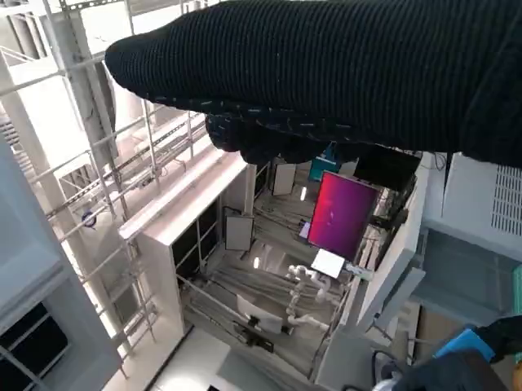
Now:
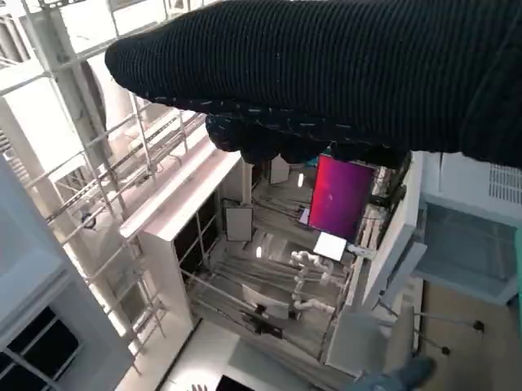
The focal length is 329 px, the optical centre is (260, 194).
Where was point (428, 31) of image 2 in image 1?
on the gripper
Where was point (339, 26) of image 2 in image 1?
on the gripper
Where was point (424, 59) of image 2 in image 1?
on the gripper
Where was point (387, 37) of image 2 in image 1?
on the gripper
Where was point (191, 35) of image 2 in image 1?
on the gripper
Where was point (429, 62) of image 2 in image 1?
on the gripper
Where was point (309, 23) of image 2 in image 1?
on the gripper
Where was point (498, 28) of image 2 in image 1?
on the gripper
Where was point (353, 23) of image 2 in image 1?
on the gripper
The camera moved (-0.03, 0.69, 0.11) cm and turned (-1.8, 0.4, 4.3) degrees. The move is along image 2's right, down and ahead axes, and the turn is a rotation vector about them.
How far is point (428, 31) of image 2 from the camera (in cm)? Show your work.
Match in image 1: it moves with the camera, so can't triangulate
Depth by eye ≈ 5.3 cm
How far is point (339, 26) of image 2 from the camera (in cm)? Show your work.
Match in image 1: it moves with the camera, so can't triangulate
Depth by eye ≈ 5.8 cm
